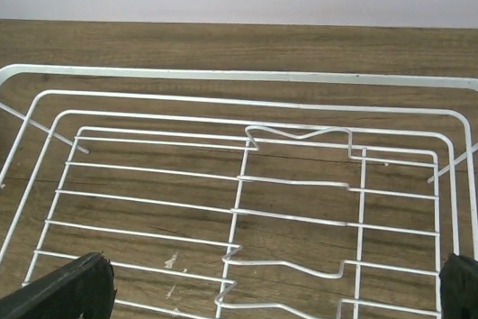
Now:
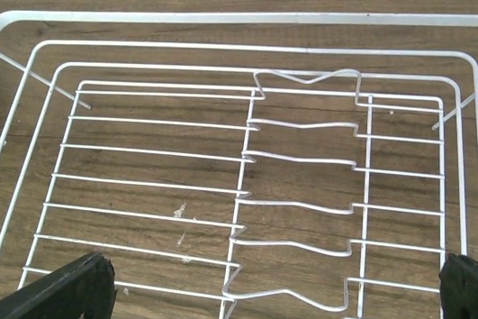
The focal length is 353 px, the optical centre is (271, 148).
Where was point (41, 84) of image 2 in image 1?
[41, 131]
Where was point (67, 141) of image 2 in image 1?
[63, 187]
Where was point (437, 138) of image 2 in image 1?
[432, 193]
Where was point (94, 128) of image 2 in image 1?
[91, 173]
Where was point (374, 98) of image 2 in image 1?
[368, 151]
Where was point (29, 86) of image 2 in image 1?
[29, 131]
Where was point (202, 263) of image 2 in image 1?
[190, 318]
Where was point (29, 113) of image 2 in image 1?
[29, 156]
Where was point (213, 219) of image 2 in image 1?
[204, 271]
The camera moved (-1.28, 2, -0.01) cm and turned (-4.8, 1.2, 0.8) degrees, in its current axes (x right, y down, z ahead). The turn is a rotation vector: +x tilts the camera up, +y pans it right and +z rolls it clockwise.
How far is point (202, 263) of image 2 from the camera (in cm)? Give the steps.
In image 1: (190, 318)
Lens distortion: small
With the camera's turn undone = (190, 318) rotated by (4.8, -1.2, -0.8) degrees = (187, 285)
Shift in y = 285 − 263 = 22 px
Pixels from centre = 285 − 148 = 137 px
Depth = (focal length × move down − pixels from centre × move ahead) ÷ shift = (353 × 2 − 137 × (-0.01)) ÷ 22 = (706 − (-1.37)) ÷ 22 = 707.37 ÷ 22 = 32.2 cm
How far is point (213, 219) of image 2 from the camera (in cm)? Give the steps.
In image 1: (204, 271)
Lens distortion: small
With the camera's turn undone = (204, 271) rotated by (4.8, -1.2, -0.8) degrees = (200, 240)
Shift in y = 240 − 219 = 21 px
Pixels from centre = 240 − 148 = 92 px
Depth = (focal length × move down − pixels from centre × move ahead) ÷ shift = (353 × 2 − 92 × (-0.01)) ÷ 21 = (706 − (-0.92)) ÷ 21 = 706.92 ÷ 21 = 33.7 cm
